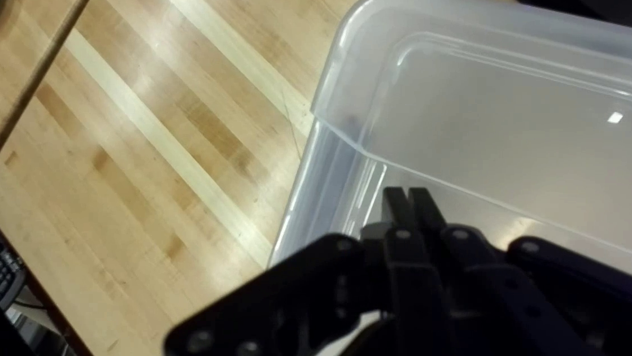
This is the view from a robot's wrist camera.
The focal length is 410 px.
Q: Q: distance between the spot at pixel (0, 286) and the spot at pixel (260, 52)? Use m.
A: 0.809 m
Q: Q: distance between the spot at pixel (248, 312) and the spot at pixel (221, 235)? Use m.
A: 0.369 m
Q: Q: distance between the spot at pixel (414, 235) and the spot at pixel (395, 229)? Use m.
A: 0.007 m
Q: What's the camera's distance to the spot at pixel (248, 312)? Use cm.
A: 9.2 cm
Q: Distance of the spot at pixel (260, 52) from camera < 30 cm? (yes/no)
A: no
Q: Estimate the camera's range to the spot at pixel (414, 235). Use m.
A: 0.126 m
